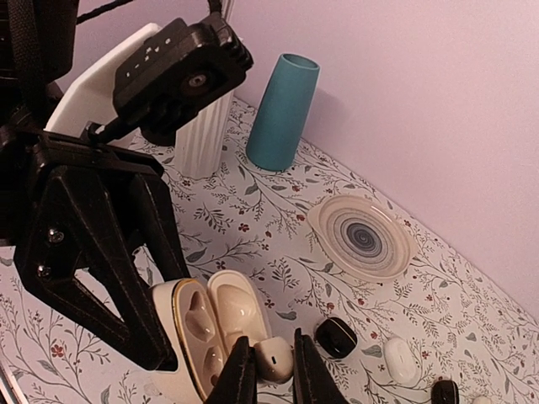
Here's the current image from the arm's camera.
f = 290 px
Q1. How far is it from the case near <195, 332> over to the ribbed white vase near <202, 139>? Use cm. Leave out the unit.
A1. 37.3

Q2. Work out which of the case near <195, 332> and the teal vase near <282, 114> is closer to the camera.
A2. case

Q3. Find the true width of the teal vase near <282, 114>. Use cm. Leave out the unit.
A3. 8.6

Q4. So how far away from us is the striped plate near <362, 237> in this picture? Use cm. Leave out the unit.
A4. 48.0

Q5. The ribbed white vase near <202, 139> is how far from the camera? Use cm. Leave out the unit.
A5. 43.0

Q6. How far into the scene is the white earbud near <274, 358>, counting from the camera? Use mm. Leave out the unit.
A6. 80

